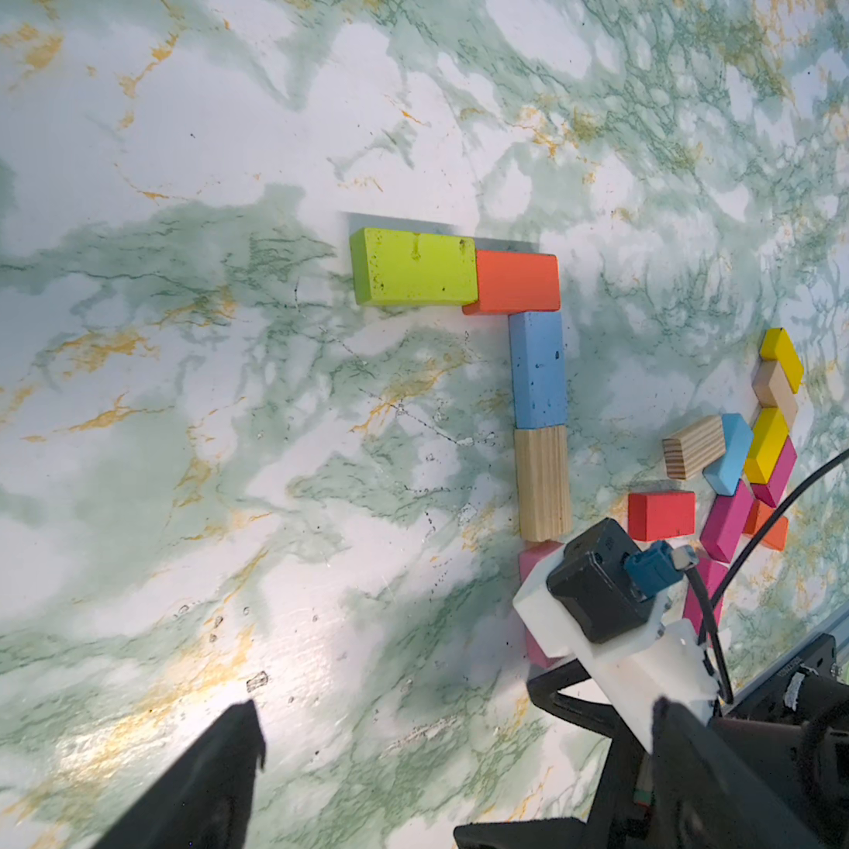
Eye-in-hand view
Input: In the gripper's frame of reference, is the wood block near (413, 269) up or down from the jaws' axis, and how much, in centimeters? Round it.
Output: The gripper should go 4 centimeters up.
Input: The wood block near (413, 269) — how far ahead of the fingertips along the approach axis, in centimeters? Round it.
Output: Around 18 centimeters forward.
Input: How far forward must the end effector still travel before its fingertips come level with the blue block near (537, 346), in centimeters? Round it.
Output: About 21 centimeters.
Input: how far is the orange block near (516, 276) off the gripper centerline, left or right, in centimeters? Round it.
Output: Should be 4 centimeters to the right.
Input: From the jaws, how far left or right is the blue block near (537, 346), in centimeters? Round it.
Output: Maybe 5 centimeters to the right.
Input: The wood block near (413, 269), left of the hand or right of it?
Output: Hmm, left.
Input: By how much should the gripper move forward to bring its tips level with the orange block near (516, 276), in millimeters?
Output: That'd be 220 millimeters.
